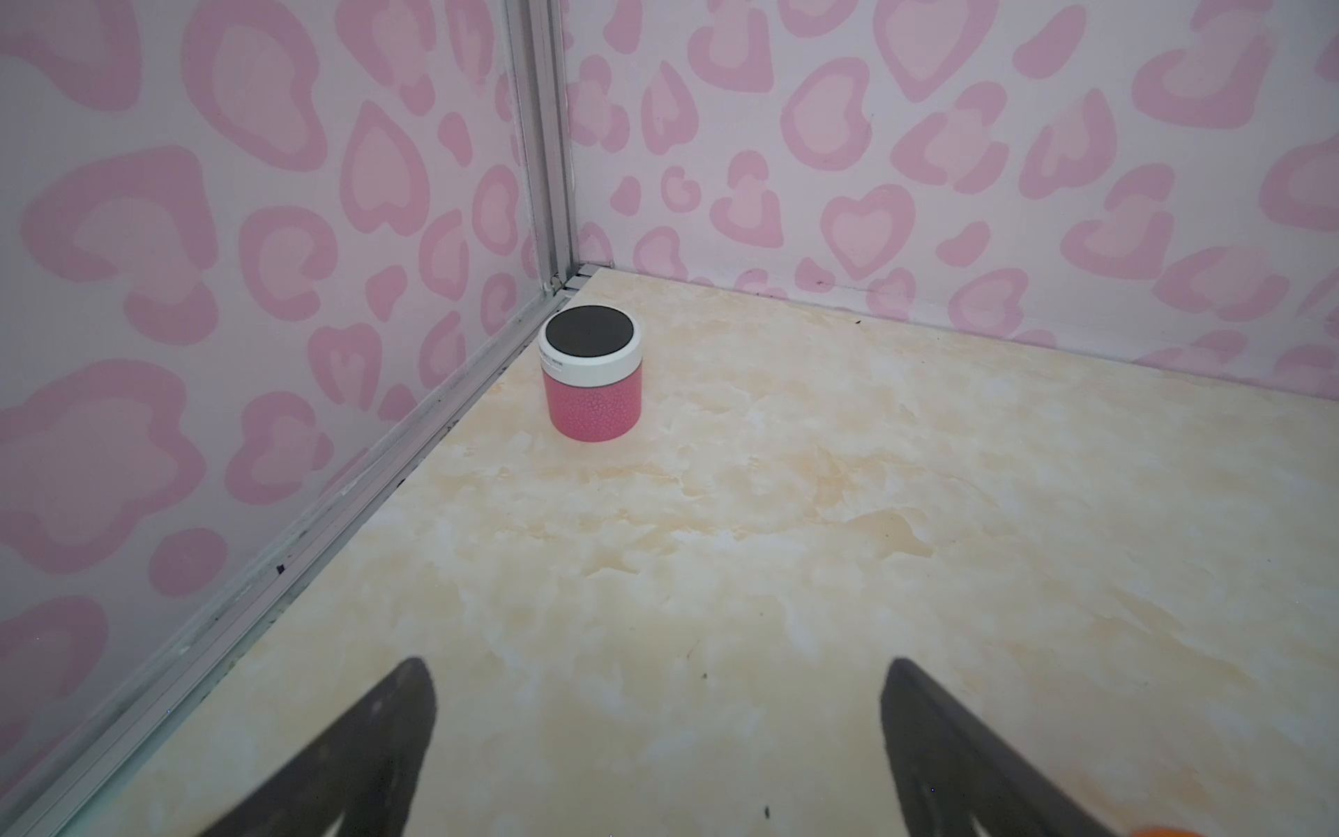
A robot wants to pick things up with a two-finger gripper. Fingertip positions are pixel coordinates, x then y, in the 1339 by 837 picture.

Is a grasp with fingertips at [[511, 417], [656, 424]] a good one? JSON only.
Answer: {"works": false, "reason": "slips"}

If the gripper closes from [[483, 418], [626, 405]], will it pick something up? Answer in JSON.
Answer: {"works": false, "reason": "finger_hits_object"}

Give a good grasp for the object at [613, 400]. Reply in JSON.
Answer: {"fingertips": [[527, 381], [658, 371]]}

